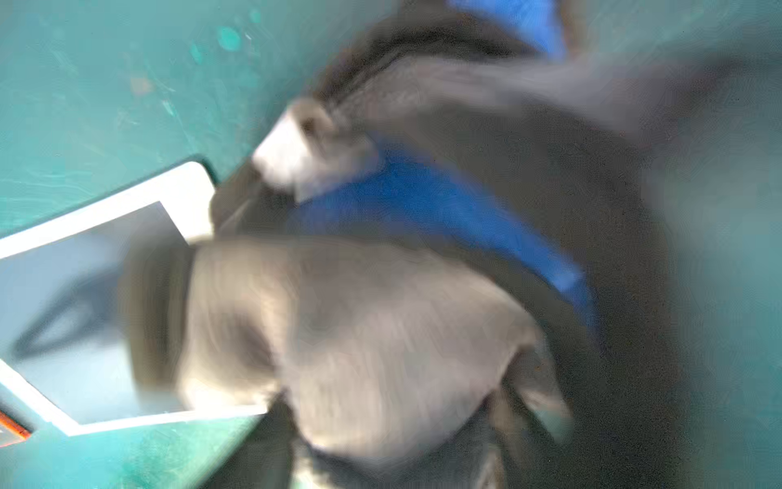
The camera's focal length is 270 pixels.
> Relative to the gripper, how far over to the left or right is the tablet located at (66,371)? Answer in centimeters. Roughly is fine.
Left: 24 cm
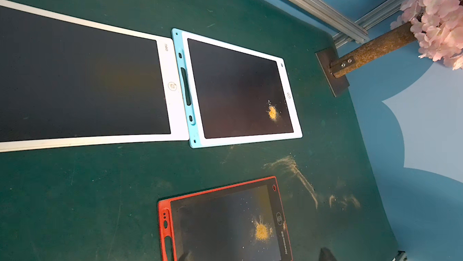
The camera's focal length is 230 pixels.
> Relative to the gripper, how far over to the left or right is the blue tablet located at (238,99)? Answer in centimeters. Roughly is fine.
Left: 3 cm
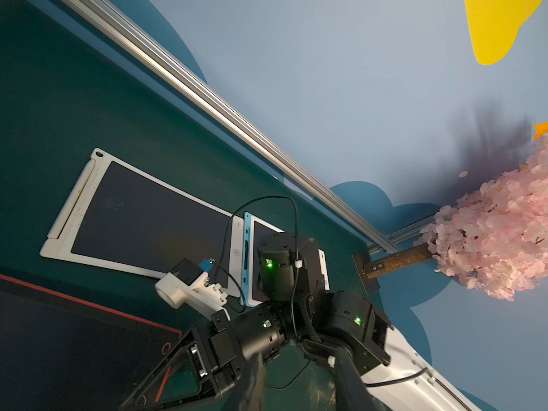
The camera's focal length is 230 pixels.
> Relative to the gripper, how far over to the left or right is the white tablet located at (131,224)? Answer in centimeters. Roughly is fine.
Left: 23 cm
